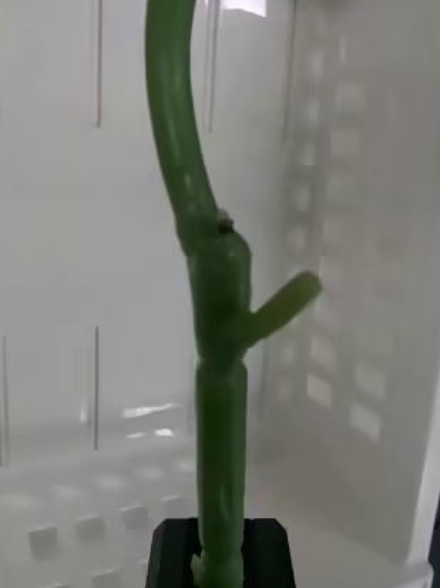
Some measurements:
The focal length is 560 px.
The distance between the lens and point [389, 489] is 12.2 inches.
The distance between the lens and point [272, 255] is 13.2 inches.
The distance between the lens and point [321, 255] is 13.2 inches.
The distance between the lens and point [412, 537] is 11.8 inches.
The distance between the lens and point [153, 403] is 12.9 inches.
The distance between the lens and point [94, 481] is 12.7 inches.
